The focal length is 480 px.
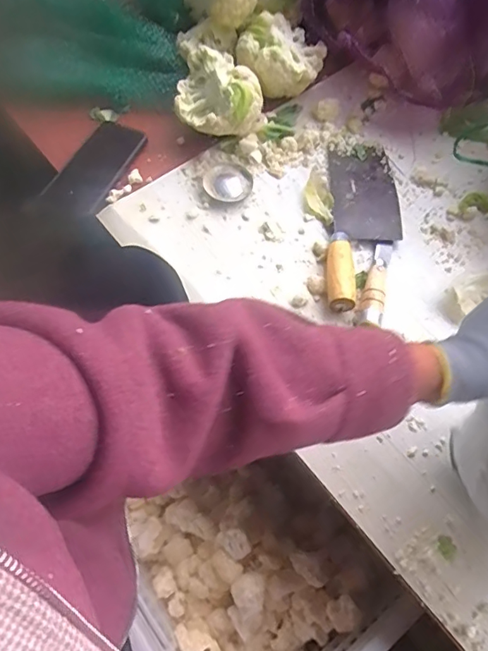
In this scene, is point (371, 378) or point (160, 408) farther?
point (371, 378)

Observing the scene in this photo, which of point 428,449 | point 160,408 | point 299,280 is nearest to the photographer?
point 160,408

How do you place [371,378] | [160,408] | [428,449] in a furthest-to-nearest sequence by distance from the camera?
[428,449] > [371,378] > [160,408]

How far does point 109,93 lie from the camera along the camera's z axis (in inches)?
26.69

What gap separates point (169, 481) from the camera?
280 millimetres

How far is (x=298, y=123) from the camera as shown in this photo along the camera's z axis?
673 millimetres

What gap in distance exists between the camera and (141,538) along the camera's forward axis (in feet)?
2.142

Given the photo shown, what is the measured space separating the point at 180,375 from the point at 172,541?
1.587 feet

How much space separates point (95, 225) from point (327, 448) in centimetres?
39.7

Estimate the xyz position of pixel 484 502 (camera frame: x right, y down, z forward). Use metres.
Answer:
(0.184, 0.136, 0.370)

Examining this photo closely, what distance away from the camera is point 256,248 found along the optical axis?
0.600 metres

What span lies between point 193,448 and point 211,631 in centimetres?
45.1

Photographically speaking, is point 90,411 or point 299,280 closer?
point 90,411

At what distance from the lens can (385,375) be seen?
12.62 inches

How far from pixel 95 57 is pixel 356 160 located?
1.367 feet

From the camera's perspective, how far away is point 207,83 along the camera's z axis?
63.1 centimetres

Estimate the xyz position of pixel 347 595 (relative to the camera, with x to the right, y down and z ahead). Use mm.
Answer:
(118, 308, 551)

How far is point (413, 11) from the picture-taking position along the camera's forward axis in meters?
0.596

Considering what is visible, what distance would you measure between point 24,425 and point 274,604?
0.500m

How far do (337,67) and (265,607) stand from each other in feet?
2.480

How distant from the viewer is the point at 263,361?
11.55 inches

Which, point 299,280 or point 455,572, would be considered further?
point 299,280

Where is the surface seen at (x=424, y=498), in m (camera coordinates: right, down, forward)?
(0.175, 0.168, 0.469)
